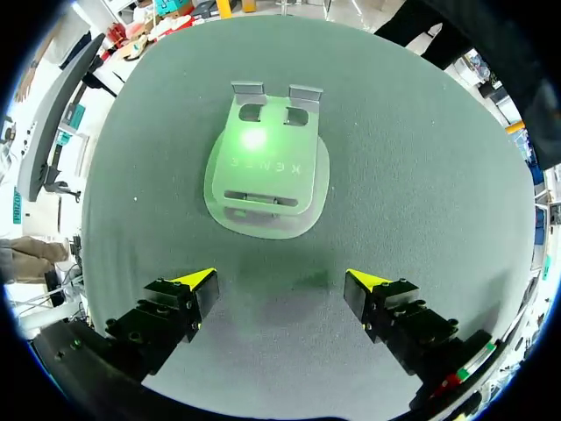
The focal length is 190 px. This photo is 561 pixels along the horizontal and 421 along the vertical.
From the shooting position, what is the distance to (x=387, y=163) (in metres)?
0.12

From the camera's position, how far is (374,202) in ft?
0.40

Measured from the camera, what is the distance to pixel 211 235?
0.12m

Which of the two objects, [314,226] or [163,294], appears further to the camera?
[314,226]

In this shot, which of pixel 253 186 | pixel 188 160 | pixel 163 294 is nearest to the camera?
pixel 163 294

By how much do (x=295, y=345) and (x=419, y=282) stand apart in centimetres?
11.4

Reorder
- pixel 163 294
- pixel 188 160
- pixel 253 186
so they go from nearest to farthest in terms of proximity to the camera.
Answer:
pixel 163 294 → pixel 253 186 → pixel 188 160

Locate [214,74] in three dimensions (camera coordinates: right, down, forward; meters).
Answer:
(-0.061, -0.119, 0.129)

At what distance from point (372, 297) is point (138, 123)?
0.22m

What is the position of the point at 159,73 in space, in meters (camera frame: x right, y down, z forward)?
(-0.134, -0.146, 0.130)

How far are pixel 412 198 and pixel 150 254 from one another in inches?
8.38

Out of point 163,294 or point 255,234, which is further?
point 255,234

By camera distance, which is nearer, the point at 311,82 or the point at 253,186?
the point at 253,186

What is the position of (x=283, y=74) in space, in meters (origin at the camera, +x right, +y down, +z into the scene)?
(0.001, -0.111, 0.129)

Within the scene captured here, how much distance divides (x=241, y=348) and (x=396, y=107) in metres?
0.24

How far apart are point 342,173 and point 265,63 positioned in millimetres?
120

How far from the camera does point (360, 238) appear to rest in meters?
0.12

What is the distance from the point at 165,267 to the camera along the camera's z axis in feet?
0.38

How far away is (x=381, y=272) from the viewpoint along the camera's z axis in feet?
0.39

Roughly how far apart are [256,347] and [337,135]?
17.2cm

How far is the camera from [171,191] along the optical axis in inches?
4.72

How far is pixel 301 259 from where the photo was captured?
11.7cm

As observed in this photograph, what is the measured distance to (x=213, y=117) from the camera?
0.12 meters
